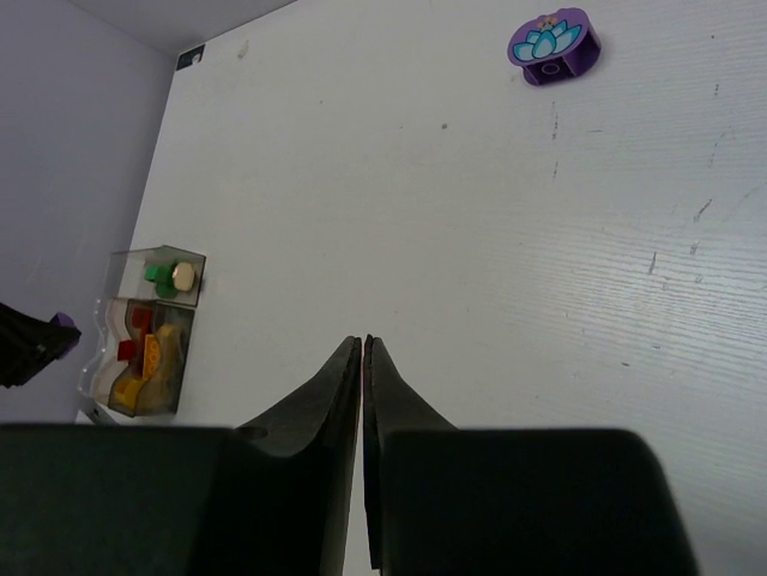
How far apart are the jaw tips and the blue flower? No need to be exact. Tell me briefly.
The separation between the fingertips and the blue flower measures 13 in.
